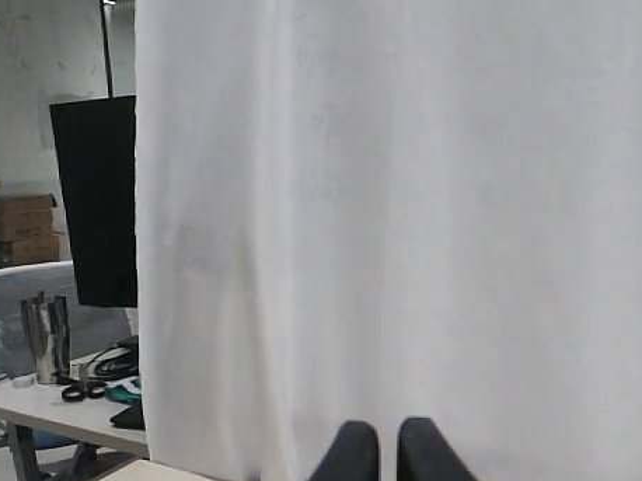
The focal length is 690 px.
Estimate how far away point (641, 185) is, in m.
0.64
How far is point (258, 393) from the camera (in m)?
0.92
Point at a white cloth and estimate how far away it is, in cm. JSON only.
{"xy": [513, 223], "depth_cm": 70.6}
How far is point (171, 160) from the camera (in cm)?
89.3
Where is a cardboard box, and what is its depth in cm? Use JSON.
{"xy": [16, 225], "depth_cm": 500.0}
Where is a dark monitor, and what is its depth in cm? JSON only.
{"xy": [93, 129], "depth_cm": 129.5}
